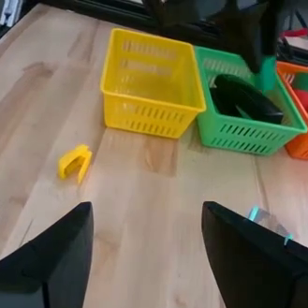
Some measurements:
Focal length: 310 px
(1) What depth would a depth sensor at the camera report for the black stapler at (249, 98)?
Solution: 14.7 inches
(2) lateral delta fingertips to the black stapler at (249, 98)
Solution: Right: 5.5 inches
